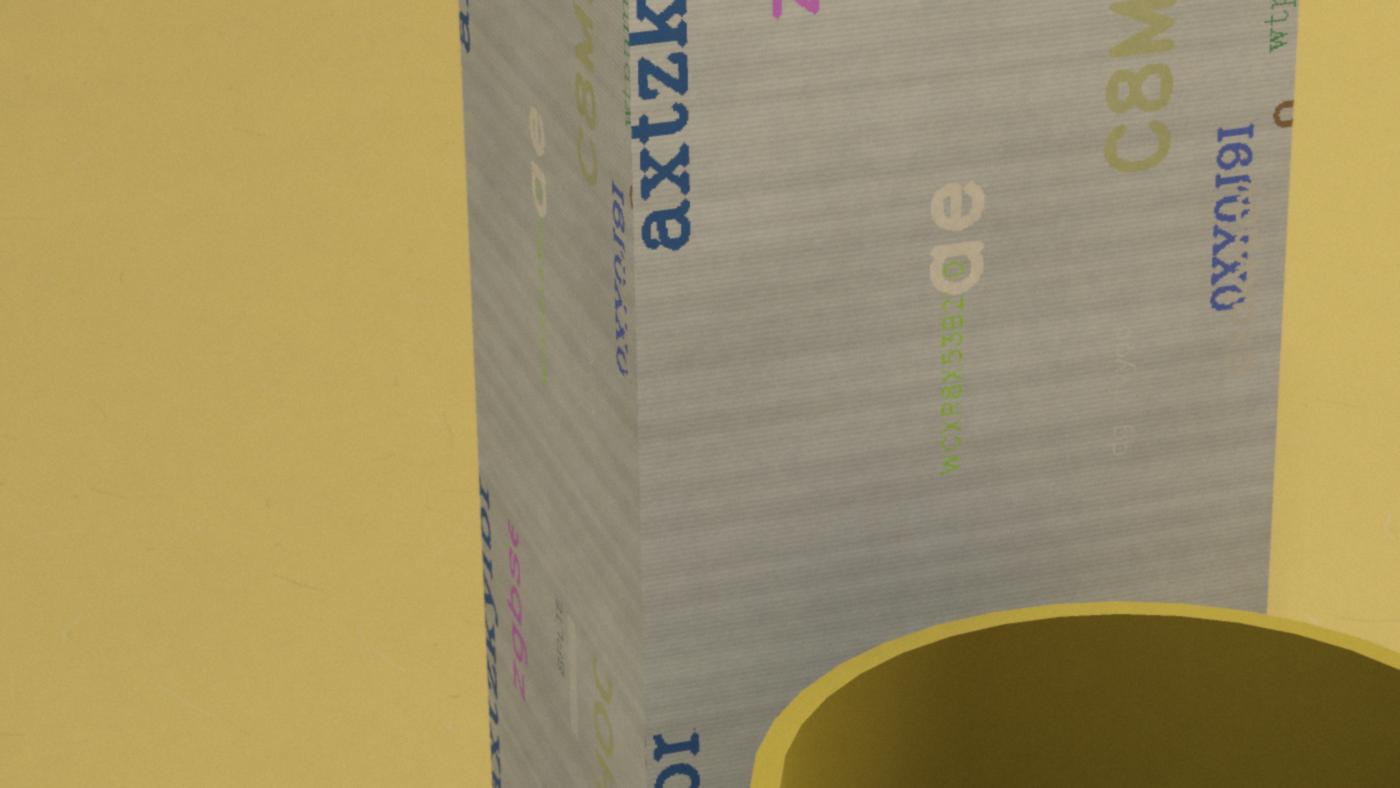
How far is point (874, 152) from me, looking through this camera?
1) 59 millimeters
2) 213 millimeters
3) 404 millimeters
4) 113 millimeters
3
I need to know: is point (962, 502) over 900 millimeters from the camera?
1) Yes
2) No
2
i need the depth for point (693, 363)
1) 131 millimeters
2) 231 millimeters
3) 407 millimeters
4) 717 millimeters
3
